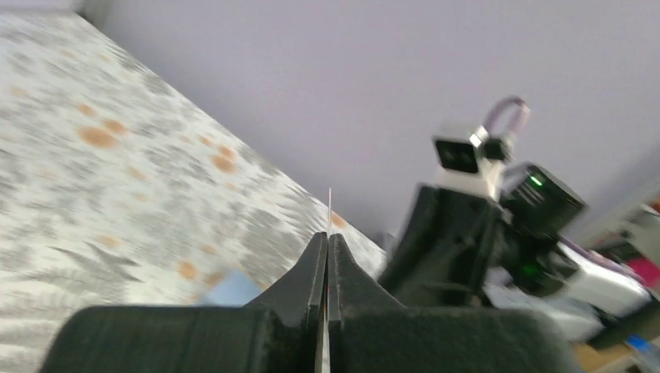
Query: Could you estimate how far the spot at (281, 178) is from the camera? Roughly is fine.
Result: Seen from the camera, the spot at (281, 178) lies at a depth of 68 centimeters.
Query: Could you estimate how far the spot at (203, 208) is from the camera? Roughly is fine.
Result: Seen from the camera, the spot at (203, 208) lies at a depth of 48 centimeters.
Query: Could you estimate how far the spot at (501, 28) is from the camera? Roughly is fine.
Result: Seen from the camera, the spot at (501, 28) lies at a depth of 62 centimeters.
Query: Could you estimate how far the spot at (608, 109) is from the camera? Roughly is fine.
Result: Seen from the camera, the spot at (608, 109) lies at a depth of 65 centimeters.
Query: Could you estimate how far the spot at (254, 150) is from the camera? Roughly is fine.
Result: Seen from the camera, the spot at (254, 150) lies at a depth of 69 centimeters.
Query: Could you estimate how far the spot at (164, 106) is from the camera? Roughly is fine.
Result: Seen from the camera, the spot at (164, 106) lies at a depth of 60 centimeters.
